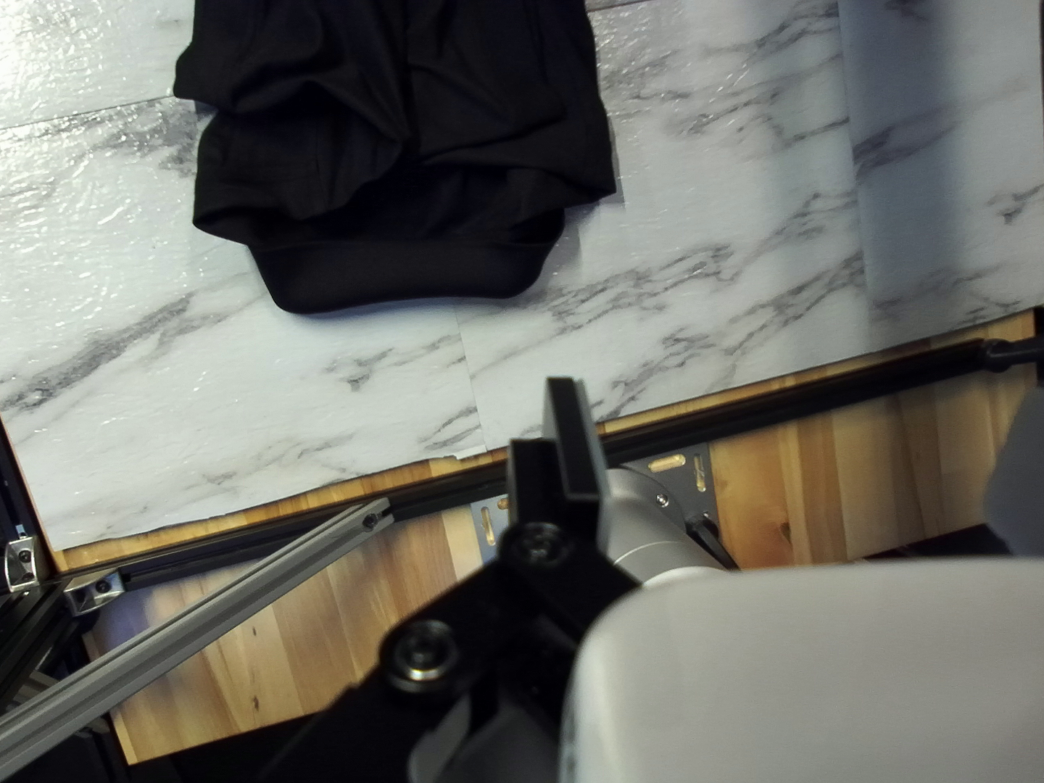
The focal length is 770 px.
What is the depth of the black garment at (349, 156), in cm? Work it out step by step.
Actual size: about 26.1 cm
Endpoints: (199, 156), (610, 156)
Size in pixels = 610 - 199 = 411 px
Depth = focal length * actual size / size in pixels = 770 * 26.1 / 411 = 48.9 cm
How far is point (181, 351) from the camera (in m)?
0.508
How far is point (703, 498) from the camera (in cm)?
59.3
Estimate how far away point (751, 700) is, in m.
0.065
